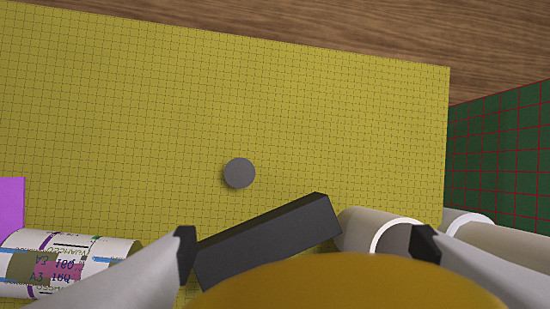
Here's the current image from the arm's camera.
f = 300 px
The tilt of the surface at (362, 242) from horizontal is 89°.
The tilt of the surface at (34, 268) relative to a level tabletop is 11°.
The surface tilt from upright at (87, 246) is 34°.
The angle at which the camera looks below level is 81°.
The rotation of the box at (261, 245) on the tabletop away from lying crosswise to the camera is 22°.
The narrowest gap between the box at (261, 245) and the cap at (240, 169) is 1.6 in.
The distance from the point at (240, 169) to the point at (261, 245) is 3.7 in.
